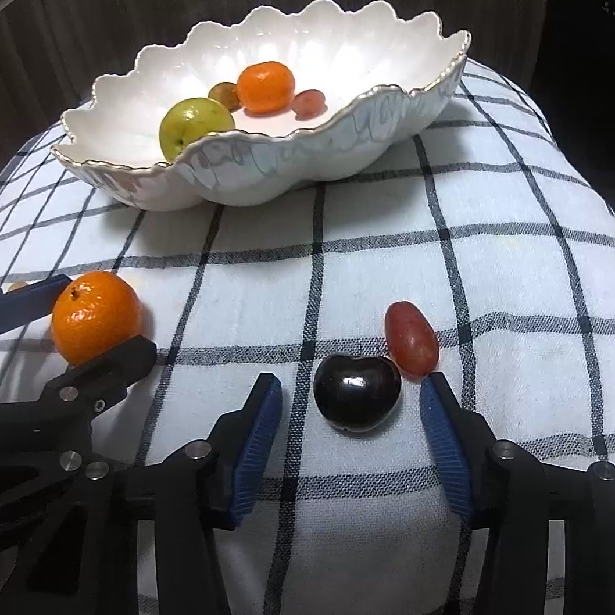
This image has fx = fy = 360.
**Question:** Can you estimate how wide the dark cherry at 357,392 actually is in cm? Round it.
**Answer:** 3 cm

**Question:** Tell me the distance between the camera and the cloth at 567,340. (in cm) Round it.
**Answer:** 13 cm

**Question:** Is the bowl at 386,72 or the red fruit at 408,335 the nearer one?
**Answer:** The red fruit

